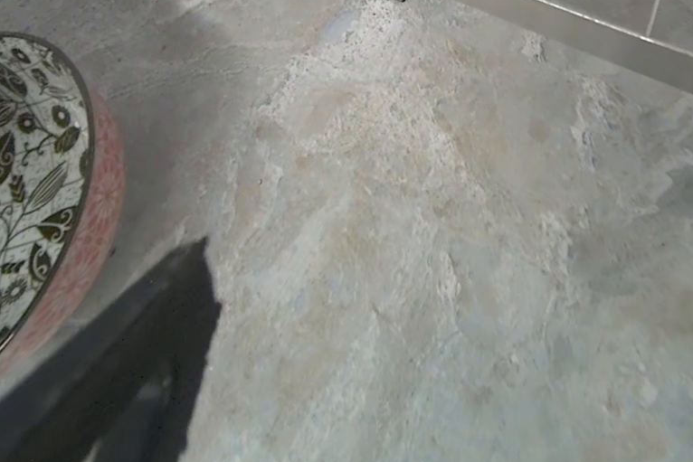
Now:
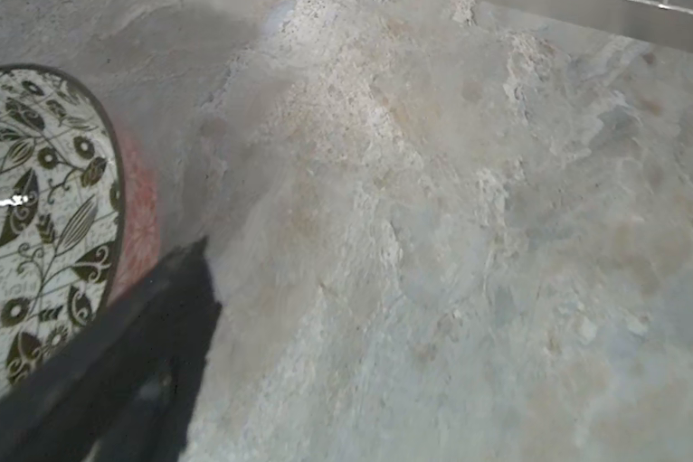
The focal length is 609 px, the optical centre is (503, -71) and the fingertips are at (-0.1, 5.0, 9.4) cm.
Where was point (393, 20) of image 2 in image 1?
[460, 45]
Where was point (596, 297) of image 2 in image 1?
[658, 359]
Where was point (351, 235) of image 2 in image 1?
[408, 262]
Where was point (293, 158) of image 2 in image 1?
[351, 174]
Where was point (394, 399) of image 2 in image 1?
[445, 438]
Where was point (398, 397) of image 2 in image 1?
[450, 437]
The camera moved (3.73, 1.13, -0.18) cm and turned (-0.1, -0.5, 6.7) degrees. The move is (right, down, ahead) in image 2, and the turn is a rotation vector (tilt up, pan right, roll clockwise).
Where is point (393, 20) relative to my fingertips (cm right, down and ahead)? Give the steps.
In image 1: (460, 45)
Lens distortion: small
Without the rotation = (460, 45) rotated by (0.1, 0.5, -6.7) degrees = (479, 48)
Shift in x = 479 - 393 = 86 px
Pixels from centre = 479 - 503 = -24 px
Depth = (focal length * move right - pixels from centre * move ahead) / shift = (609 * 3.73 - (-24) * (-0.18)) / 86 = (2271.57 - 4.32) / 86 = 2267.25 / 86 = 26.4 cm
Right of the camera ≈ -4.7 cm
Down from the camera ≈ 3.7 cm
From the fingertips = (right, down, depth) - fingertips = (-4.7, 3.7, 26.4) - (-0.1, 5.0, 9.4) = (-4.6, -1.3, 17.0) cm
Is that point where the fingertips would close? no
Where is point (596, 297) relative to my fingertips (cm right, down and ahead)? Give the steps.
In image 1: (658, 359)
Lens distortion: small
Without the rotation = (658, 359) rotated by (0.1, 0.5, -6.7) degrees = (713, 337)
Shift in x = 713 - 596 = 117 px
Pixels from centre = 713 - 503 = 210 px
Depth = (focal length * move right - pixels from centre * move ahead) / shift = (609 * 3.73 - 210 * (-0.18)) / 117 = (2271.57 - (-37.8)) / 117 = 2309.37 / 117 = 19.7 cm
Right of the camera ≈ 3.1 cm
Down from the camera ≈ 11.2 cm
From the fingertips = (right, down, depth) - fingertips = (3.1, 11.2, 19.7) - (-0.1, 5.0, 9.4) = (3.2, 6.2, 10.3) cm
Is that point where the fingertips would close? no
